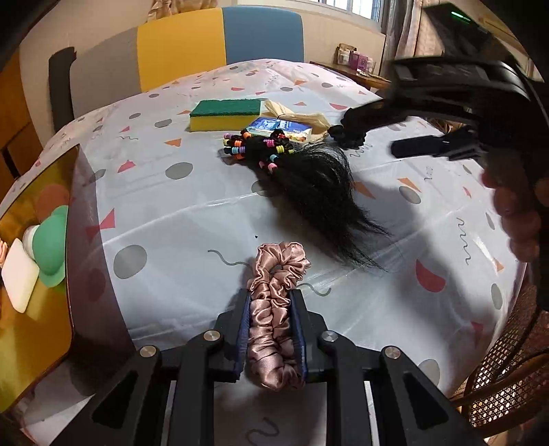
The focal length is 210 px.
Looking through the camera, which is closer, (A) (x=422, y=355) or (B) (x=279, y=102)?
(A) (x=422, y=355)

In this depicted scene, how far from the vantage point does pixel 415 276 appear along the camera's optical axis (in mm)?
138

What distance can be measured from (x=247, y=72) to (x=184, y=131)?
42.2 centimetres

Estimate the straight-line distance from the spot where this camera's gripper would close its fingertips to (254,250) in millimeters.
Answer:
33

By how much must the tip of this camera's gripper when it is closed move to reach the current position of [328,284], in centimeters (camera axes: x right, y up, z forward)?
(3.9, 0.5, 0.3)

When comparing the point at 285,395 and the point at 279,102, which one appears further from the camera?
the point at 279,102

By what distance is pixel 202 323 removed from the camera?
0.114m

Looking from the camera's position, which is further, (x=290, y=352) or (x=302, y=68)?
(x=302, y=68)

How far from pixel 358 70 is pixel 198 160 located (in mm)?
1159

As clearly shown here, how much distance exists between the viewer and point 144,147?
0.789 ft

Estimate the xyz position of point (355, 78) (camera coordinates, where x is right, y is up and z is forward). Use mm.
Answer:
(399, 746, 701)

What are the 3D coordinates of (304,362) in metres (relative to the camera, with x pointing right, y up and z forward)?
(0.012, -0.042, 0.062)

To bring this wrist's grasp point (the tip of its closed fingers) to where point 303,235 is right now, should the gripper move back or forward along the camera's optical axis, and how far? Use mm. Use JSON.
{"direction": "forward", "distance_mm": 27}

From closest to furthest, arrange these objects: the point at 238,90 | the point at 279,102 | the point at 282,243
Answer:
1. the point at 282,243
2. the point at 279,102
3. the point at 238,90

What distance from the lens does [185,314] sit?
11.6cm

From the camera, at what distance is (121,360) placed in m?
0.090

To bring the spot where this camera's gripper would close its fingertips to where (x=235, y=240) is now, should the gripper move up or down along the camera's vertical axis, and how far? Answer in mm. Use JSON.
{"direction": "up", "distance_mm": 34}

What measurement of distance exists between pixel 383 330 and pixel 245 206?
0.142 m

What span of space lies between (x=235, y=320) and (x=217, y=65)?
0.980 metres

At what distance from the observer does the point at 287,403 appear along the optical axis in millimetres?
88

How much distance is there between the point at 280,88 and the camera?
41.3 cm

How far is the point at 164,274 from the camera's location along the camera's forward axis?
131 mm

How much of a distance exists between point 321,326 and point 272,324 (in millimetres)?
27

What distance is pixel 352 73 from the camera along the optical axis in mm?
725

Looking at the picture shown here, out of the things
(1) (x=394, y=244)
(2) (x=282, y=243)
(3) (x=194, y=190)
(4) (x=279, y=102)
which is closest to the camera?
(2) (x=282, y=243)

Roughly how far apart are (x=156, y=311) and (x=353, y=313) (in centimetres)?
12.6

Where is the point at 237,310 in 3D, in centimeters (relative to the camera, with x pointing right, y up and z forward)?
(-1.5, -3.2, 9.1)
